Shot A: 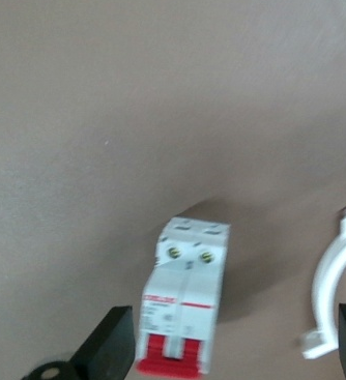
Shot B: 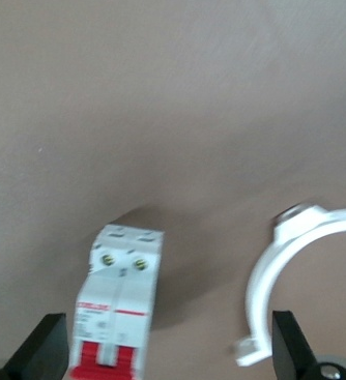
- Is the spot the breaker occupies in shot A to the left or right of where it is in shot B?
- right
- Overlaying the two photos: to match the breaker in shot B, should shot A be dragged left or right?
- left
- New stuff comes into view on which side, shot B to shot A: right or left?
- left
